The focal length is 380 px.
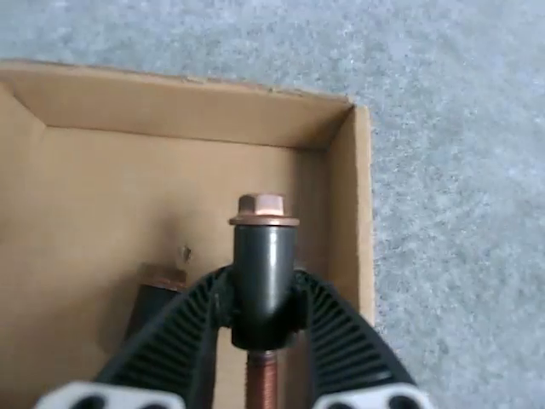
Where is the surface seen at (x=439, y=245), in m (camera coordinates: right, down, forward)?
(0.076, 0.020, 0.188)

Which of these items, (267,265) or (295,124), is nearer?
(267,265)

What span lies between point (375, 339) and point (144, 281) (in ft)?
0.36

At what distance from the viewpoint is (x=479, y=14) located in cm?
24.8

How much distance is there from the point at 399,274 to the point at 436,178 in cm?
5.7

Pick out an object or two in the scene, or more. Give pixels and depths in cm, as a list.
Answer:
- cardboard box (188, 112): 17.0 cm
- black sleeve (265, 273): 10.6 cm

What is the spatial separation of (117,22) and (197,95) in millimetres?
98

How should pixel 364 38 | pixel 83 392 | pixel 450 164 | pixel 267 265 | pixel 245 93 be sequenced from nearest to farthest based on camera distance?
pixel 83 392, pixel 267 265, pixel 245 93, pixel 450 164, pixel 364 38

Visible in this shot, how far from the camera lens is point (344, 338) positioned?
91mm

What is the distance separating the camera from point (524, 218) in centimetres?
19.8

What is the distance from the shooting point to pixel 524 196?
0.20 meters

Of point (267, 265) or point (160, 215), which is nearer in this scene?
point (267, 265)

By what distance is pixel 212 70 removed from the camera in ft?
0.69

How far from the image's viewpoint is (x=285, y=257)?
109 millimetres

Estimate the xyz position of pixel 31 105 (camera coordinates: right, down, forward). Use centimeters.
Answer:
(-10.8, -4.3, 16.5)

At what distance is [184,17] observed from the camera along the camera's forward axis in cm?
22.2

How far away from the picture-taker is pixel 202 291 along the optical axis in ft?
0.35

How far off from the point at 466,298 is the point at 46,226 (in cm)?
19.3
